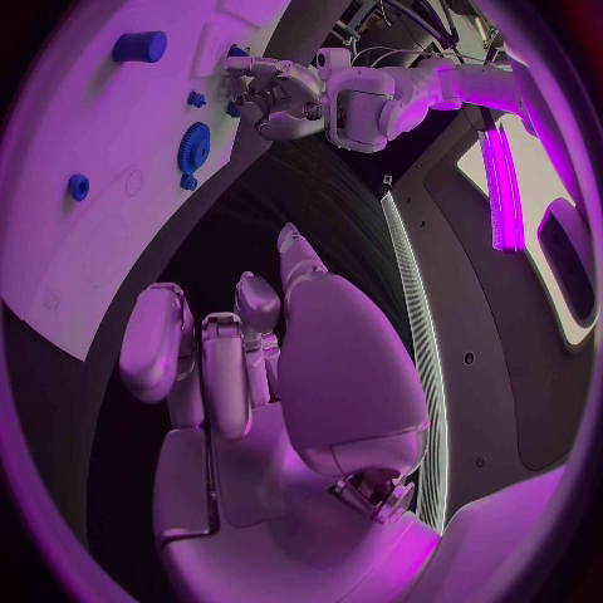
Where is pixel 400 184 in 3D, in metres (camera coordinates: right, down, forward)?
(1.777, -1.625, 2.347)

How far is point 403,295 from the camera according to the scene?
160.3 centimetres

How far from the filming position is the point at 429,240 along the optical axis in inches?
60.96

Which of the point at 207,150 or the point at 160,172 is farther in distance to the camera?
the point at 207,150

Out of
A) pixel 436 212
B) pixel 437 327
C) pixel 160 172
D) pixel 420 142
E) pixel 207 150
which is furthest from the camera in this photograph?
pixel 420 142

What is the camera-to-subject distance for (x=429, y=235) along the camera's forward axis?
1.565 meters

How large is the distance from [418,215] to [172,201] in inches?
99.80

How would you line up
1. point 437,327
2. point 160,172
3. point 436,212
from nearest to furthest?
point 160,172 < point 437,327 < point 436,212

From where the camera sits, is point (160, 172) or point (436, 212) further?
point (436, 212)

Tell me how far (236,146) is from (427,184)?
2.732 meters

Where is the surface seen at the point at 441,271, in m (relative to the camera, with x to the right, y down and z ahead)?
(1.419, -0.231, 1.300)

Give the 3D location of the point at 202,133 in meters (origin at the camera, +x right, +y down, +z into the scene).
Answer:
(-0.124, -0.177, 0.161)

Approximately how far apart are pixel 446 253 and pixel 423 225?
51.5 centimetres

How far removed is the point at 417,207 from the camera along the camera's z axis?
6.061 feet

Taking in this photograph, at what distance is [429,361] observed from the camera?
43.63 inches

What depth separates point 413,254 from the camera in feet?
5.505

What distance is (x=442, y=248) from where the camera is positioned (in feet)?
4.463

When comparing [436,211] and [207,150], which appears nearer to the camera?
[207,150]

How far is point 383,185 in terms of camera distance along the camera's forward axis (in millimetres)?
2406

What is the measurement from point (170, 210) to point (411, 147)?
11.523 feet

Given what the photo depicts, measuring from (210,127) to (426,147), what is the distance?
3614 mm

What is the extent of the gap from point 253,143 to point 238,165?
0.263ft

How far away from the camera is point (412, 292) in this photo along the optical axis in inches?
59.34
